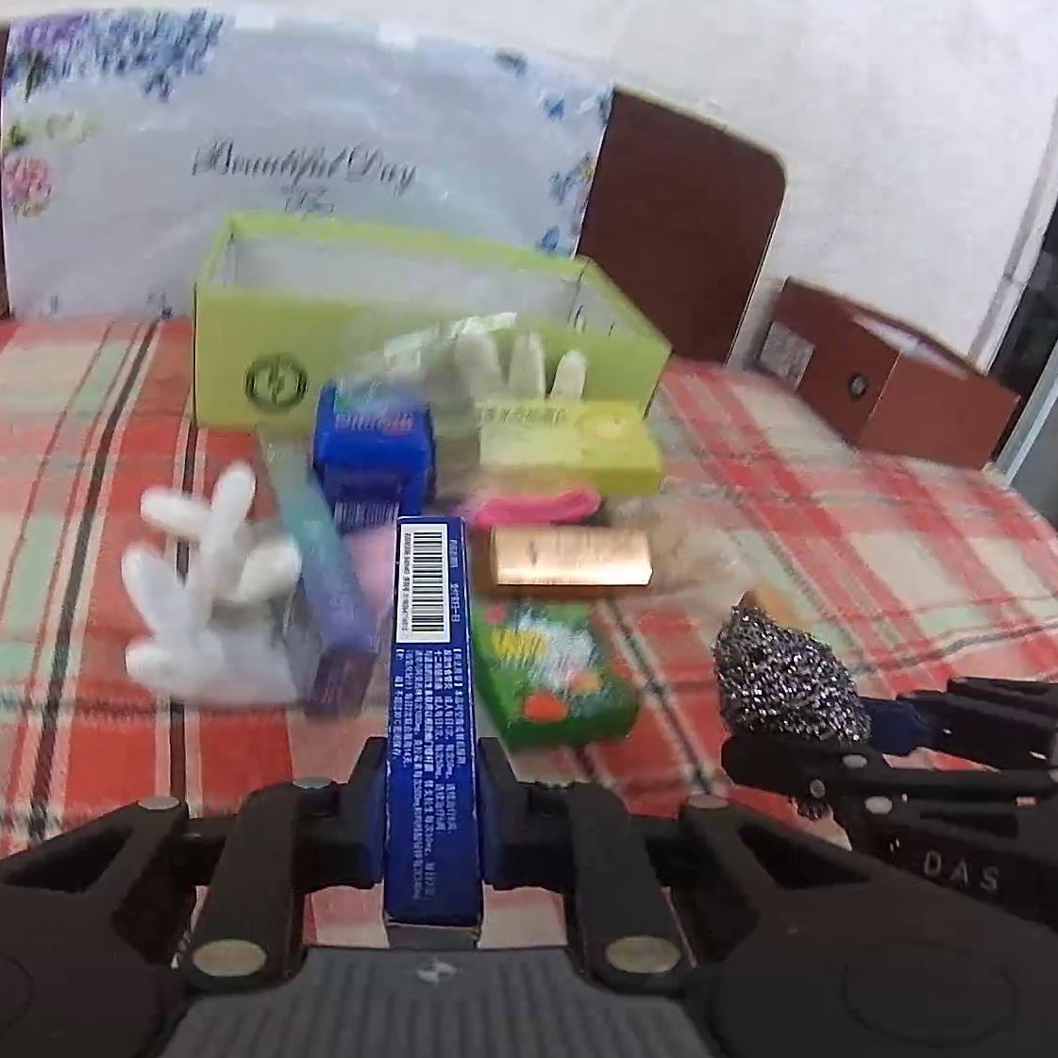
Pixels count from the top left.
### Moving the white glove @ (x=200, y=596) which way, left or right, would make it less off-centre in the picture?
right

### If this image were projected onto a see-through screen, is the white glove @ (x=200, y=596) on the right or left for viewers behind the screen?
right

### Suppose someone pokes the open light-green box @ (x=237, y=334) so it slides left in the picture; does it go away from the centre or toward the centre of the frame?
away from the centre

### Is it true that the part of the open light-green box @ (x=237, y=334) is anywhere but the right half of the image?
yes

